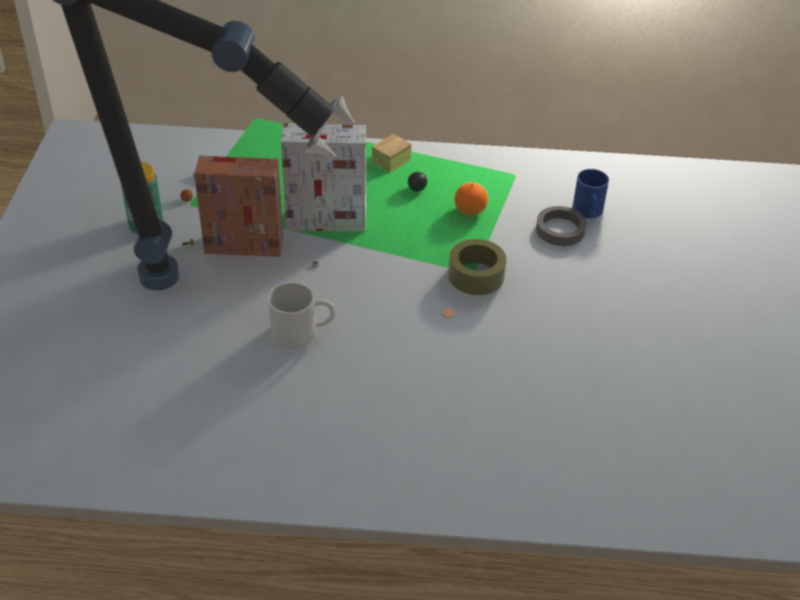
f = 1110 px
the ball at <417, 181> depth estimate = 2.34 m
camera-to-box at <239, 205> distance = 2.12 m
sensor-to-point at <503, 148> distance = 2.49 m
range the ball at <417, 181> to the box at <239, 205> = 0.41 m
the block at <391, 153> depth (from camera) = 2.40 m
